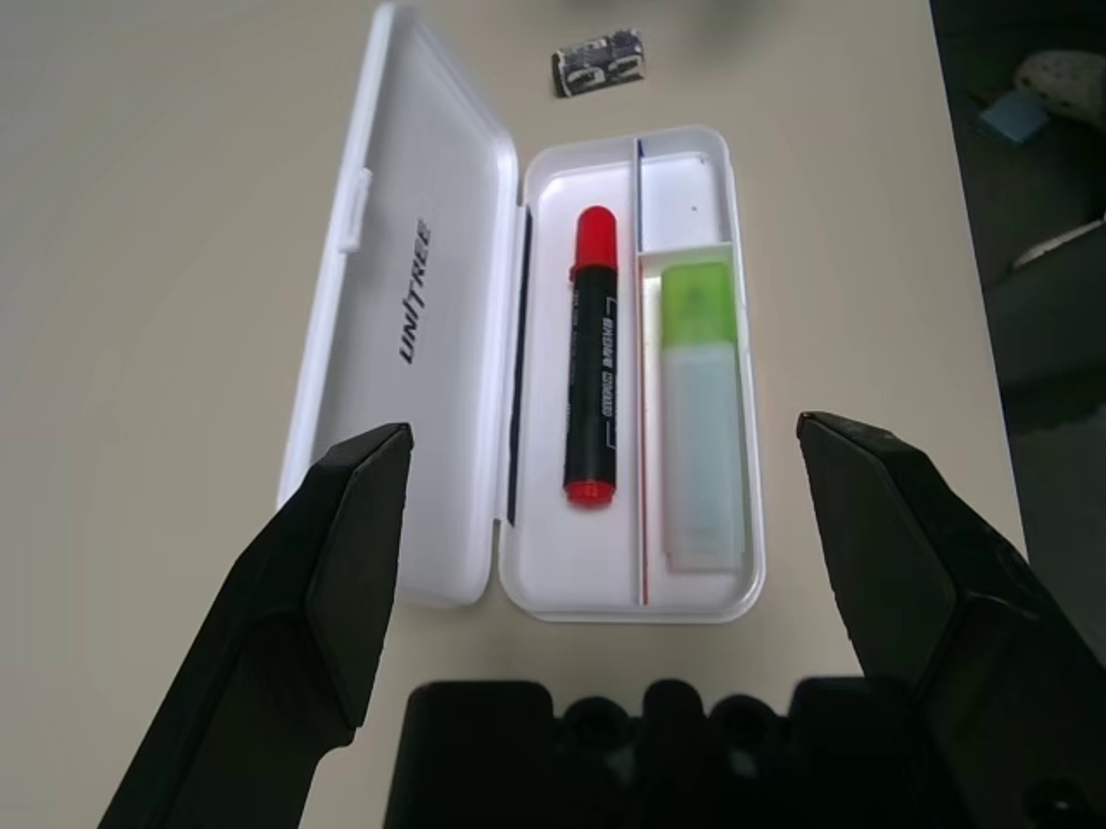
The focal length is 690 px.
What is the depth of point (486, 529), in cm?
23.7
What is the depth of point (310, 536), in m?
0.089
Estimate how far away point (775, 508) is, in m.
0.228
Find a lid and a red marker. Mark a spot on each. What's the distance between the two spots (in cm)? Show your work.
Lid: at (697, 294), depth ≈ 25.3 cm
Red marker: at (593, 363), depth ≈ 25.0 cm
Offset across the image ≈ 4.7 cm
Depth offset = 25.3 - 25.0 = 0.3 cm
Total distance = √(offset across the image² + depth offset²) = √(4.7² + 0.3²) = 4.7 cm
